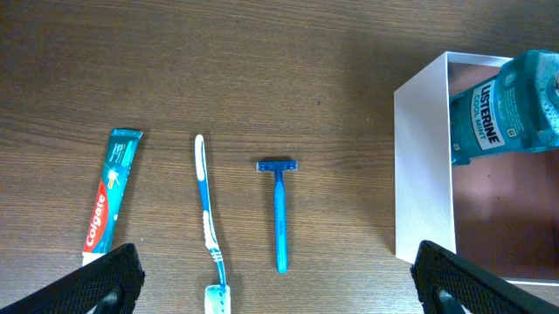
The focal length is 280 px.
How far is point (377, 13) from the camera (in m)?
0.355
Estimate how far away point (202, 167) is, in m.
0.291
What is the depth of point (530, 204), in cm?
32.7
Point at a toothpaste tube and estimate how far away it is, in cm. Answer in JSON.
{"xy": [125, 138], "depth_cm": 28.9}
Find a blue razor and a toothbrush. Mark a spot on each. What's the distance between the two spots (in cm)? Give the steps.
Blue razor: at (278, 167), depth ≈ 29.8 cm
Toothbrush: at (218, 292), depth ≈ 27.1 cm
Gap across the image ≈ 13.3 cm
Depth gap = 29.8 − 27.1 = 2.7 cm
Distance = √(gap across the image² + depth gap²) = √(13.3² + 2.7²) = 13.6 cm
